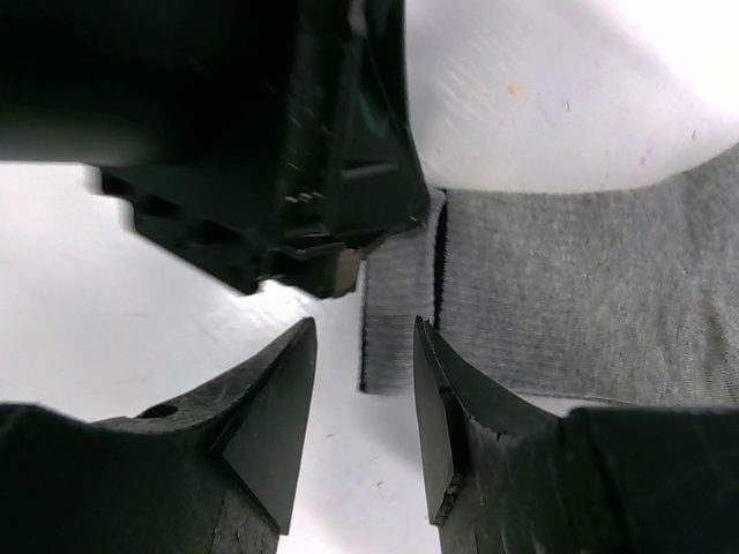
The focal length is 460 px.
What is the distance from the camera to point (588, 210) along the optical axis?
0.588 ft

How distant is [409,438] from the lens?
0.629 feet

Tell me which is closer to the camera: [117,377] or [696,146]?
[696,146]

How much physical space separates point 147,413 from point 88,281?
0.156 meters

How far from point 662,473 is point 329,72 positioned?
7.0cm

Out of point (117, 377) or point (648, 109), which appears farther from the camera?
point (117, 377)

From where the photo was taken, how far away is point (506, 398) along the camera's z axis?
8.4cm

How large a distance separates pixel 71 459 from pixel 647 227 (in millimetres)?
194

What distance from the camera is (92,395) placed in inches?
8.03

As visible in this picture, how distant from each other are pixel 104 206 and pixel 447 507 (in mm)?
195

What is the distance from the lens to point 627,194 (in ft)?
0.582

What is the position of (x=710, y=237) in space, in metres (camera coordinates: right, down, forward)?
(0.130, -0.015, 0.176)

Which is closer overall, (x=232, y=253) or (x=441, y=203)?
(x=232, y=253)

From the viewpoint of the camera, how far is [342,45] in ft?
0.247

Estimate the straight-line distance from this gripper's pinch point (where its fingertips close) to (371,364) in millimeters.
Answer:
46

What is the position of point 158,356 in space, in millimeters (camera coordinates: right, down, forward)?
(-98, 36, 200)

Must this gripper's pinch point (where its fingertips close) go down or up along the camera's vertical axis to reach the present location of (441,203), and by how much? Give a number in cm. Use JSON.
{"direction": "up", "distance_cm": 4.7}

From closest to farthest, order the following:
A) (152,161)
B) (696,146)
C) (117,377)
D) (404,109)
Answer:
(152,161), (404,109), (696,146), (117,377)

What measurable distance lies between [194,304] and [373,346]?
8.0 centimetres

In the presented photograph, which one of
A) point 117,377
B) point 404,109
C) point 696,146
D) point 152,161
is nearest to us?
point 152,161

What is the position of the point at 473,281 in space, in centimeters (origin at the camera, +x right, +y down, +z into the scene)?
(3.9, 0.3, 18.5)

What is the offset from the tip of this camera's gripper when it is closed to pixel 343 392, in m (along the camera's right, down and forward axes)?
(-0.010, 0.032, 0.044)

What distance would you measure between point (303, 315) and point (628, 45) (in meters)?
0.169

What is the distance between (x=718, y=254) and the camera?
0.578 feet

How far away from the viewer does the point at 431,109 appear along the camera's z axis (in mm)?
183

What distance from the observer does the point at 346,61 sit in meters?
0.078

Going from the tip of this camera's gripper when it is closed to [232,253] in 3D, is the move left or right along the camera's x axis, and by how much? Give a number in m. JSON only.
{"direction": "left", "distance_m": 0.025}
